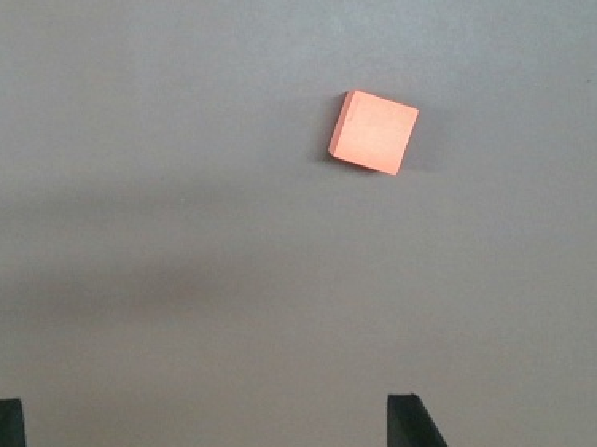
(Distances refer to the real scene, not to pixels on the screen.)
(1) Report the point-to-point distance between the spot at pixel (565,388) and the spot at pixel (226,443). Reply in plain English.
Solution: I'd say 35.9 cm.
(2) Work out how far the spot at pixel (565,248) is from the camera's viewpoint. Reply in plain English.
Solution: Somewhere near 64.0 cm.
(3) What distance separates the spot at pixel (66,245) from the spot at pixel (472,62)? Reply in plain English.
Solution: It comes to 44.2 cm.
